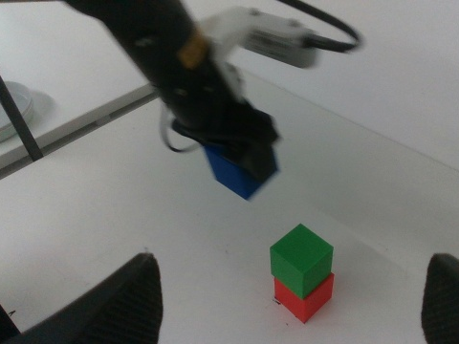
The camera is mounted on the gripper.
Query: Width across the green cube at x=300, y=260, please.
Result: roughly 6.6 centimeters
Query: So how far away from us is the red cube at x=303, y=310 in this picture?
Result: roughly 48.7 centimeters
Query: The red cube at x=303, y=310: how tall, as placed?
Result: roughly 5.1 centimeters
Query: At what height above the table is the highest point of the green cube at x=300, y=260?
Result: roughly 10.4 centimeters
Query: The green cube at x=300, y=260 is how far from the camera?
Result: roughly 45.0 centimeters
